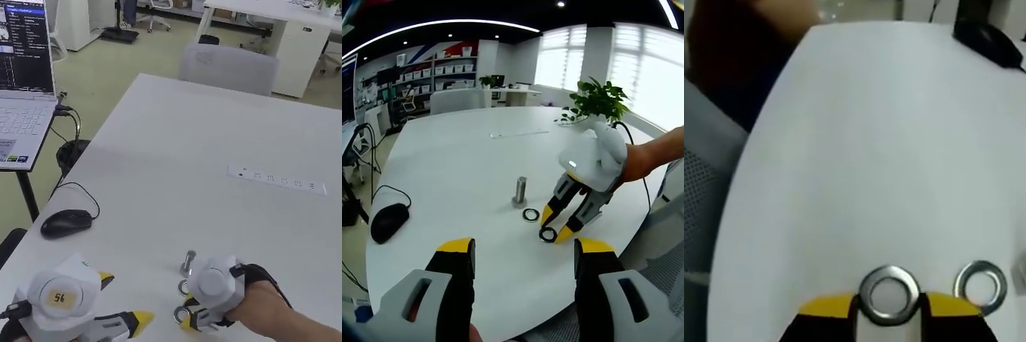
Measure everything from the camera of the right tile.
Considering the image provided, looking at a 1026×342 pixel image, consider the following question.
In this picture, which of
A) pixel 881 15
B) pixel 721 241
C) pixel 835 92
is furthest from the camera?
pixel 881 15

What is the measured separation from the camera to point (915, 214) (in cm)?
14.3

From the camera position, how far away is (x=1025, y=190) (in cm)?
14.1

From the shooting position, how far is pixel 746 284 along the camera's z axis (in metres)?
0.129

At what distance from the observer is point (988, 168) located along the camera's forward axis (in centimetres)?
15.5

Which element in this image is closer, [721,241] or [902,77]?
[721,241]

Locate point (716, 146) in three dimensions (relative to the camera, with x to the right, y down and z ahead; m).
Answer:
(-0.128, -0.025, 0.186)

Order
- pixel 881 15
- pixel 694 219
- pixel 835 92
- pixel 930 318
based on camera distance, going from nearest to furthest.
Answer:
pixel 930 318 < pixel 694 219 < pixel 835 92 < pixel 881 15

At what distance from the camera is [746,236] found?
0.148m

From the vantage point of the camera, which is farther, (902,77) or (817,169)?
(902,77)

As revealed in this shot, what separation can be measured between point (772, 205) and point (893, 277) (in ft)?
0.320

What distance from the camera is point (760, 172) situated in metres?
0.177

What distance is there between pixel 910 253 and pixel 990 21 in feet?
7.660

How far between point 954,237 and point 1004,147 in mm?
95

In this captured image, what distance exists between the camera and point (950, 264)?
4.82 inches

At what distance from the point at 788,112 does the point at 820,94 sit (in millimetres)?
37

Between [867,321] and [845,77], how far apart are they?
22.1cm

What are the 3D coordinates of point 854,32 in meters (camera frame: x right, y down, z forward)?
(-0.006, -0.204, 0.298)

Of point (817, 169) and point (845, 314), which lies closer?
point (845, 314)

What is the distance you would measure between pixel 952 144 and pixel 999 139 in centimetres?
4.7

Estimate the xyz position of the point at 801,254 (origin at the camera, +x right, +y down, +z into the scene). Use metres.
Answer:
(-0.035, 0.052, 0.138)

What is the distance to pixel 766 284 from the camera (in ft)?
0.421

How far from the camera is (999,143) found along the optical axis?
0.167 meters
